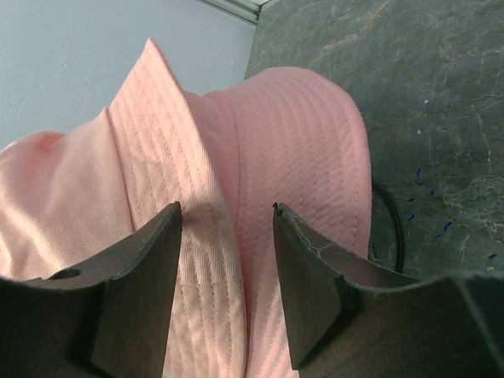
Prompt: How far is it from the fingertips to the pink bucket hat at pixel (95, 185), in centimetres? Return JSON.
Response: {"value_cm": 6}

